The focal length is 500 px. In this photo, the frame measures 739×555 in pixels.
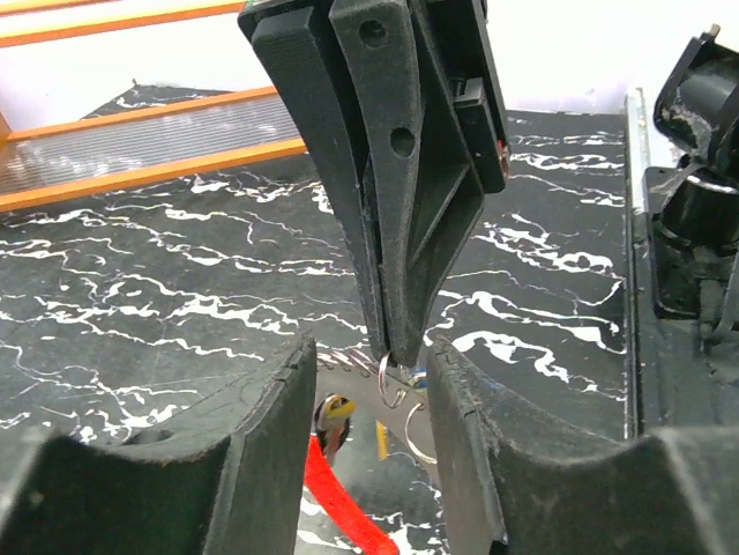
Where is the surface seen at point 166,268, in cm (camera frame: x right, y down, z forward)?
(-17.5, -0.7, 43.5)

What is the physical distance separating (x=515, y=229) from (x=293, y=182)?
0.762 ft

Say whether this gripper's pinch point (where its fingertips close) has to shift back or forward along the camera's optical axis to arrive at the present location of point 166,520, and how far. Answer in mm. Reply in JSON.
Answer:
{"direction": "back", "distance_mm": 97}

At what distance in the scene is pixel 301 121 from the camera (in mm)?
166

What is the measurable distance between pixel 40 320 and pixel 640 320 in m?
0.46

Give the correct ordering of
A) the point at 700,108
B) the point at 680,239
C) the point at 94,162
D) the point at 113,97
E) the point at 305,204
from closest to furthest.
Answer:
the point at 700,108
the point at 680,239
the point at 305,204
the point at 94,162
the point at 113,97

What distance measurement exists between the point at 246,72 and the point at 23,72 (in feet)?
0.90

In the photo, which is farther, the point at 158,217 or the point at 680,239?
the point at 158,217

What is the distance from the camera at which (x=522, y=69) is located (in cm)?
63.2

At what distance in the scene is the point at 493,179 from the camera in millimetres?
203

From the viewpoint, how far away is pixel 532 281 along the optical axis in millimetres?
384

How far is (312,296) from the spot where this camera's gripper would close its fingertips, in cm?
24.8

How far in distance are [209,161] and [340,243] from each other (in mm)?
193

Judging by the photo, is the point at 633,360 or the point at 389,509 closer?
the point at 389,509

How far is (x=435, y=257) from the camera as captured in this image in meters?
0.20

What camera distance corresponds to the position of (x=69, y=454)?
0.118ft

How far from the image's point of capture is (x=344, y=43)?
14.4 centimetres

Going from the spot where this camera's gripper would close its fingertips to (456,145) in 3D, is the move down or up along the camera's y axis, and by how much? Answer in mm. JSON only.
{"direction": "up", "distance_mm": 67}

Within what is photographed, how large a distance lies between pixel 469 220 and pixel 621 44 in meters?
0.53

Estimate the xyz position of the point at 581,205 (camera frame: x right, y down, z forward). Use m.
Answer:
(0.194, -0.066, 0.452)

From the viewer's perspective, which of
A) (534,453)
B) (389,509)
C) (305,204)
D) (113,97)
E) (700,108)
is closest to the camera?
(534,453)

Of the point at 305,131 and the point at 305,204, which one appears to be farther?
the point at 305,204

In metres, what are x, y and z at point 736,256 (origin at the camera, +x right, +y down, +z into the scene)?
(0.263, -0.015, 0.349)

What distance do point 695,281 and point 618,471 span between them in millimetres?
388

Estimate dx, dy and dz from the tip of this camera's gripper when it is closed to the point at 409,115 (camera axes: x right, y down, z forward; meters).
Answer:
(0.012, -0.068, 0.002)

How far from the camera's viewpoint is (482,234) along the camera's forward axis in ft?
1.42

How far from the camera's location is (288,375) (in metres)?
0.10
